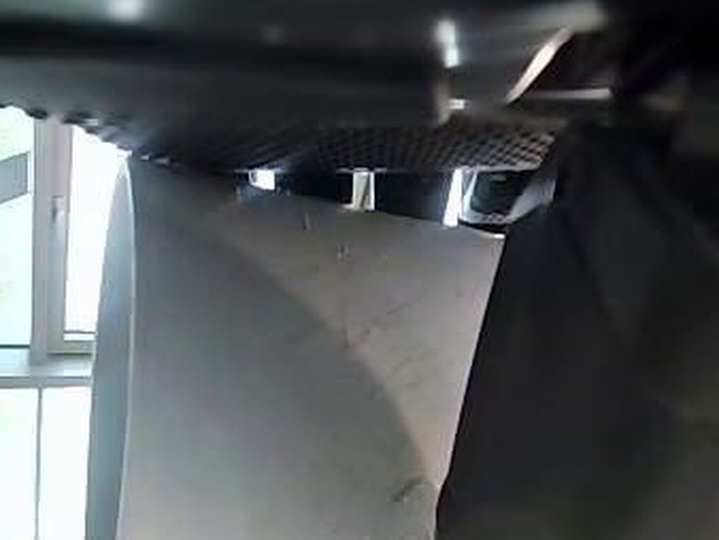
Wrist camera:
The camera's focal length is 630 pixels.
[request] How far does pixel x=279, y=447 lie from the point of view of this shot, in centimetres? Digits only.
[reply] 7.8
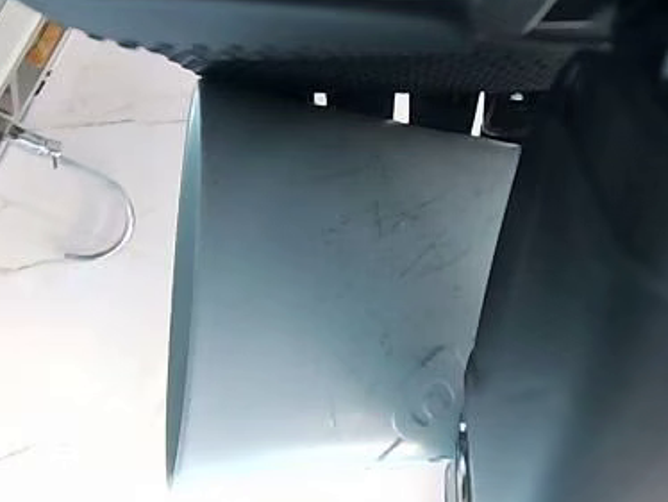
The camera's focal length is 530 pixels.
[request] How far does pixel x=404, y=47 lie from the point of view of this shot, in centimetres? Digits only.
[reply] 6.2
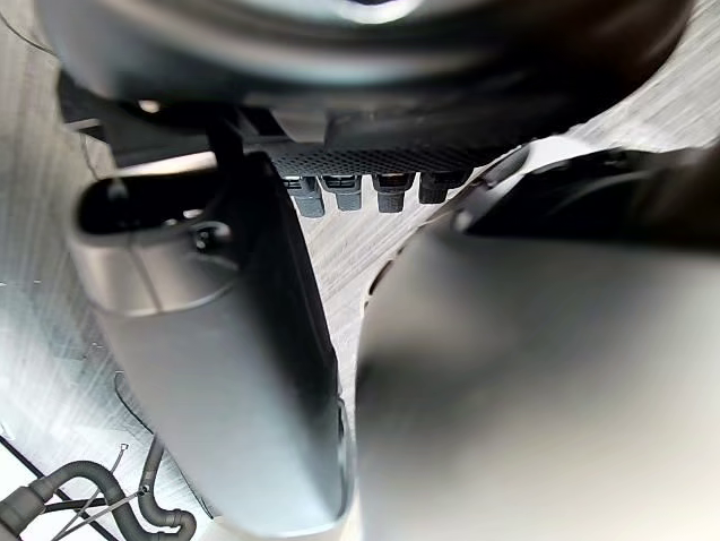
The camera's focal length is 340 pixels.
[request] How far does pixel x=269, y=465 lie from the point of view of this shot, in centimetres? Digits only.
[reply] 6.3
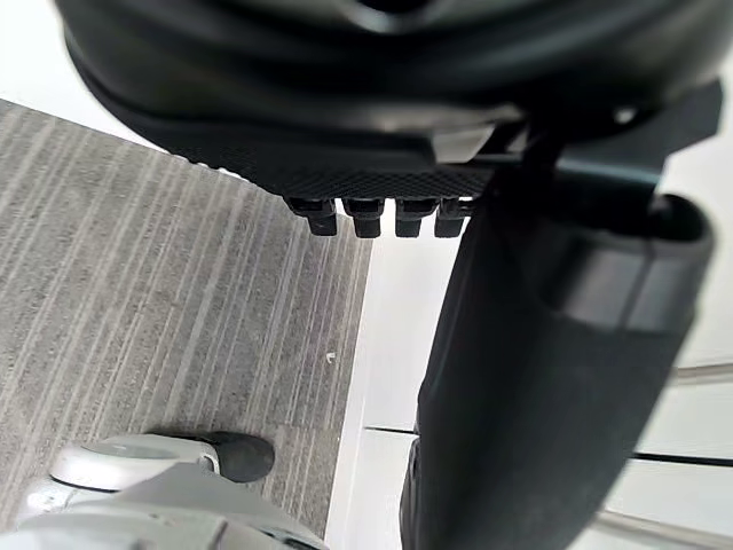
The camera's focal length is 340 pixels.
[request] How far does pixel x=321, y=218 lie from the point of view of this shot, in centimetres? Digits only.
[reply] 12.0
